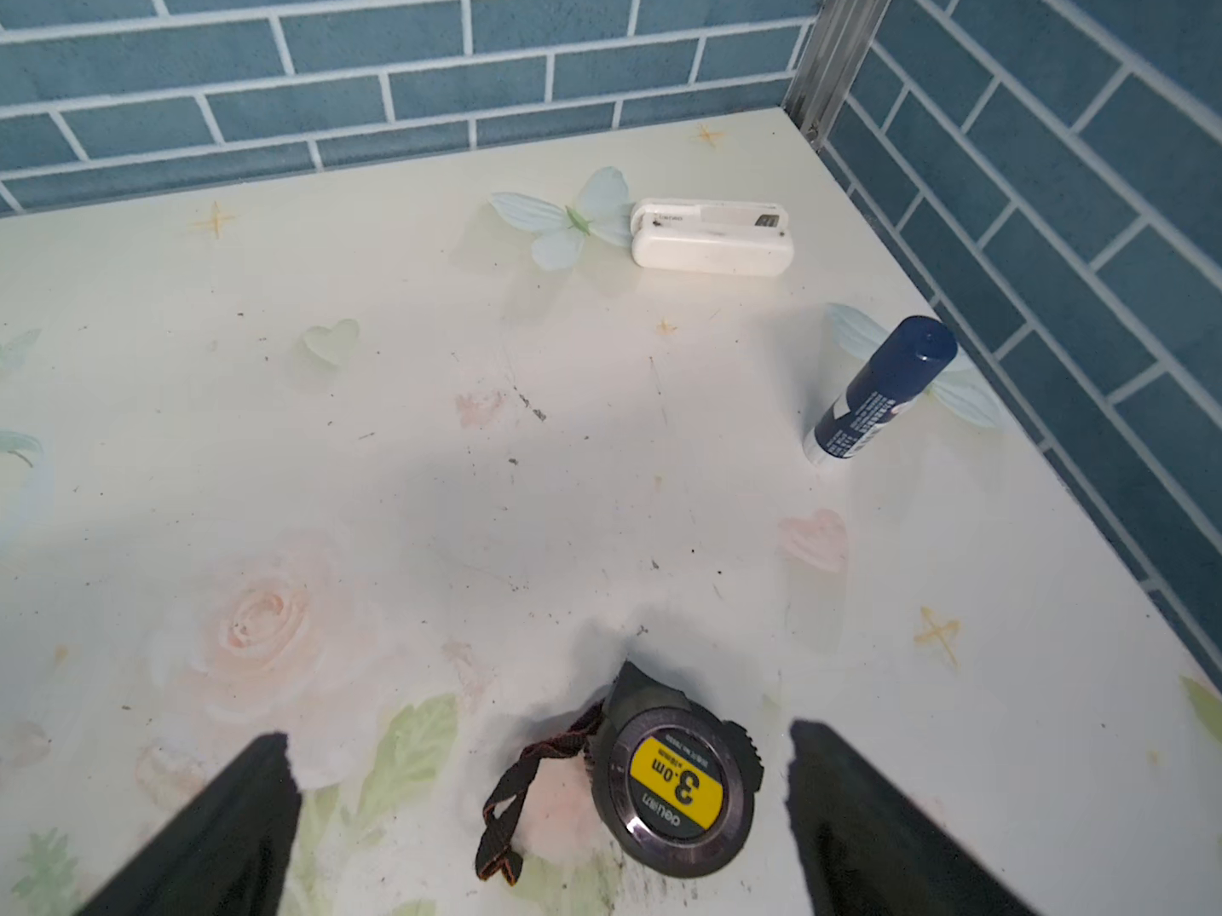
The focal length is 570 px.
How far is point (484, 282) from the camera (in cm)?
38.7
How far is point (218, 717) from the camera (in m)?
0.26
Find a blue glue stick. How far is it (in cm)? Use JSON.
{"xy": [913, 356], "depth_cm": 25.3}
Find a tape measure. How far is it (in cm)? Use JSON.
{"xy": [674, 761], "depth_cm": 22.0}
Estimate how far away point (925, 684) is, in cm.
27.4
